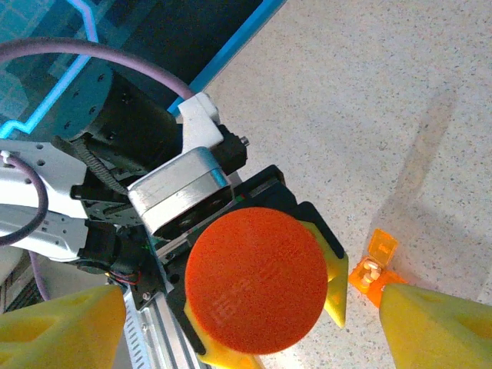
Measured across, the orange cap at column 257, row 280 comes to 4.7 cm.
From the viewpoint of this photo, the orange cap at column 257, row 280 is 9.9 cm away.
